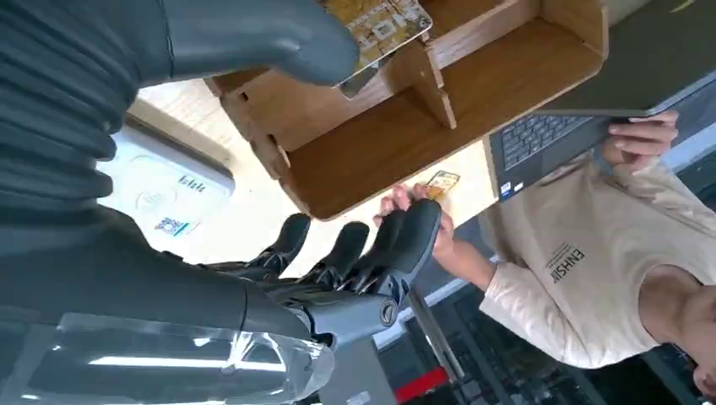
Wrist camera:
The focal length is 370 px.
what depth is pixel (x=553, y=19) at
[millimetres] About 247 millimeters
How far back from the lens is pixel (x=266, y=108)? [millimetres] About 233 millimeters
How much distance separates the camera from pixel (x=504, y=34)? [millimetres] About 258 millimeters
